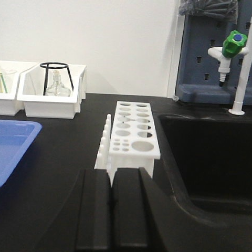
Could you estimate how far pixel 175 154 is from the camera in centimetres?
80.3

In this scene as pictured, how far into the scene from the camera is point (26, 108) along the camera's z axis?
68.1 cm

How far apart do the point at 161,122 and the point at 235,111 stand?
0.258 meters

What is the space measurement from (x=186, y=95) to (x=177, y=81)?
98mm

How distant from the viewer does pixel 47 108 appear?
683 mm

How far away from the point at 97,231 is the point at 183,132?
2.371ft

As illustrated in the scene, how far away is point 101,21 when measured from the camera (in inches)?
33.98

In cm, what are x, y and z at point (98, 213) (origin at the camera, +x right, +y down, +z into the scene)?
(-0.9, 2.8, 8.5)

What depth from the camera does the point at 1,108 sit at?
26.97 inches

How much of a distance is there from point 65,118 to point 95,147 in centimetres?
18.3

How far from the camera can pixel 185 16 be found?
84.6 centimetres

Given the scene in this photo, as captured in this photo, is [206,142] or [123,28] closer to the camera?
[206,142]

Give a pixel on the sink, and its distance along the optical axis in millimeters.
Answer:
(216,153), 802 millimeters

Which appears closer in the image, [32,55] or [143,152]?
[143,152]

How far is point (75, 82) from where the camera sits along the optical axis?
68.0cm

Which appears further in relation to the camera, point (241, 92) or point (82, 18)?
point (82, 18)

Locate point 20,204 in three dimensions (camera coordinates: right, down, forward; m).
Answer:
(-0.154, 0.116, 0.378)

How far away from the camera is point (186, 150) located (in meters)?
0.799
